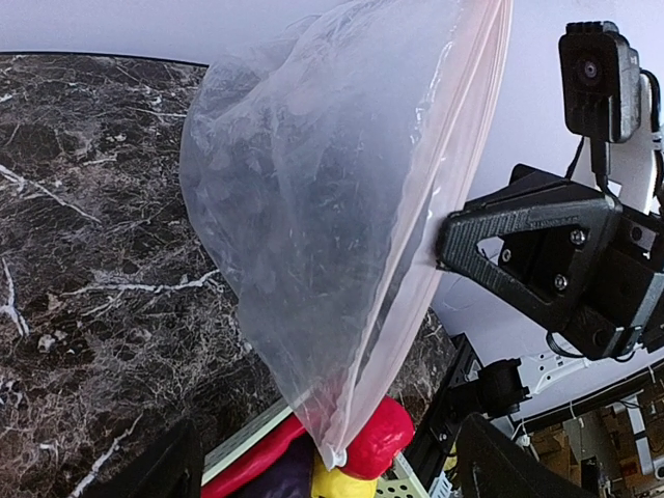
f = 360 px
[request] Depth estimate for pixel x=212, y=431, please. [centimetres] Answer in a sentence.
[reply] Looking through the camera, pixel x=212, y=431 is about 28.2cm away.
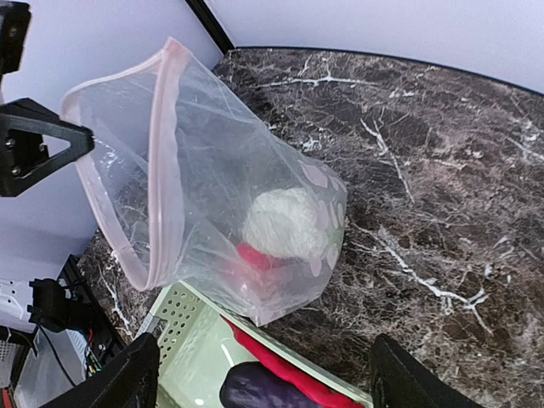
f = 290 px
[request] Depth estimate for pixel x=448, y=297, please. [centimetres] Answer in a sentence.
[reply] Looking through the camera, pixel x=448, y=297 is about 28.0cm away.
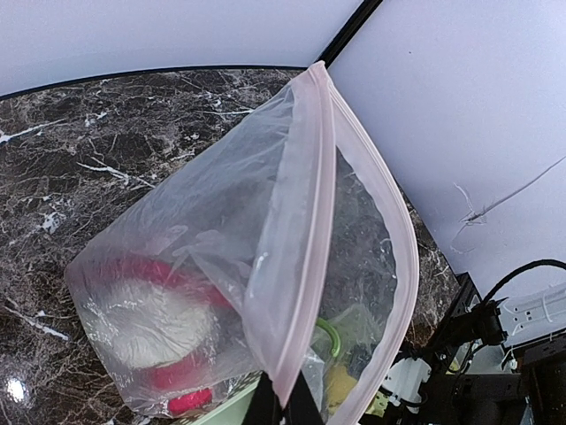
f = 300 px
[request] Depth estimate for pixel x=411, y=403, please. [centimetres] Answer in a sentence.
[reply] Looking through the camera, pixel x=411, y=403 is about 24.0cm away.
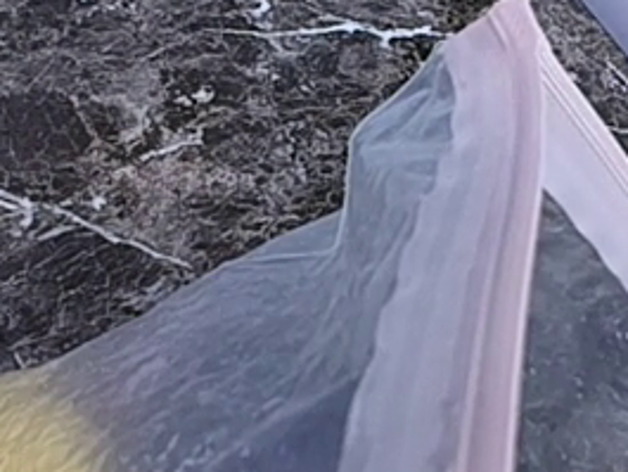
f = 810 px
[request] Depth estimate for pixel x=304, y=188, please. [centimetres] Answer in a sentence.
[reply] Looking through the camera, pixel x=304, y=188 is about 49.7cm away.
